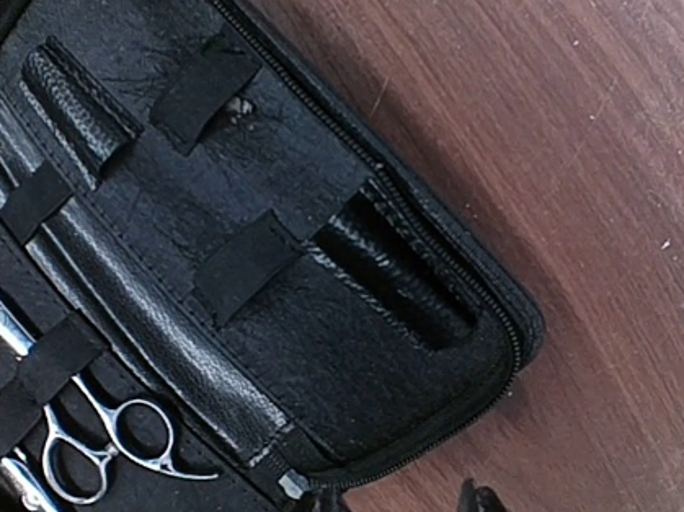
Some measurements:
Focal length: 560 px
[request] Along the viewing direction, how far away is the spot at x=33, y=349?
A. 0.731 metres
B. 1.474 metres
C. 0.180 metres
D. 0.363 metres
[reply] C.
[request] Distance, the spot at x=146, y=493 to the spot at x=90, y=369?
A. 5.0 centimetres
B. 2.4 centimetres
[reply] A.
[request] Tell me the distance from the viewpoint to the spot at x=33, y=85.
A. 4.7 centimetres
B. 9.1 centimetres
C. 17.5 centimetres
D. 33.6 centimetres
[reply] C.
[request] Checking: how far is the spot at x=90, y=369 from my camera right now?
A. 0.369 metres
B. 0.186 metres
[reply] B.
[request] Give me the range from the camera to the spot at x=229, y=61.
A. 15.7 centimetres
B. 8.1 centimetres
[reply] A.
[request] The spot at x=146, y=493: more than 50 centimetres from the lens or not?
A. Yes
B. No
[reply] B.
